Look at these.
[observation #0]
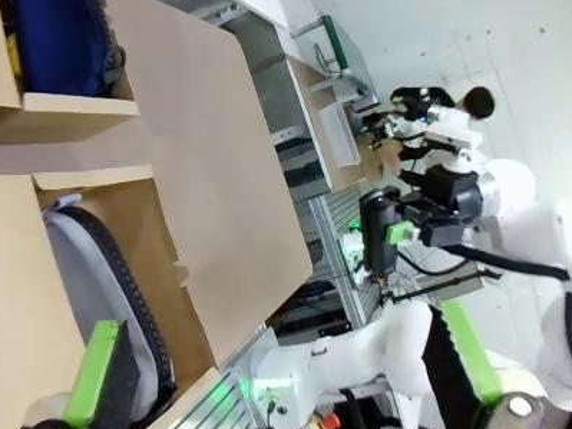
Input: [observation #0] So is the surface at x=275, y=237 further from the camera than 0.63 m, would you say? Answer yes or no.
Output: Yes
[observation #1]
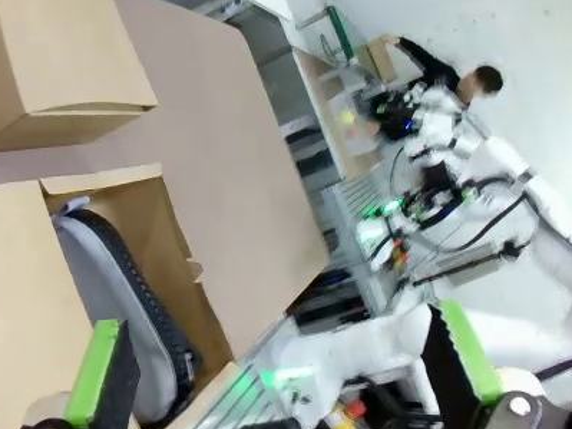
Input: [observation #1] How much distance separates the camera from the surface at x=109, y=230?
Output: The scene depth at the surface at x=109, y=230 is 0.45 m.
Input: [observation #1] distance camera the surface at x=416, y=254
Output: The camera sees the surface at x=416, y=254 at a depth of 2.57 m.
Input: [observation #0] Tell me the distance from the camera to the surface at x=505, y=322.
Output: Measured from the camera, the surface at x=505, y=322 is 3.29 m away.
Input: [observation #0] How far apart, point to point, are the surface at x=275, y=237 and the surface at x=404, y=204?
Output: The real-world distance between the surface at x=275, y=237 and the surface at x=404, y=204 is approximately 0.42 m.
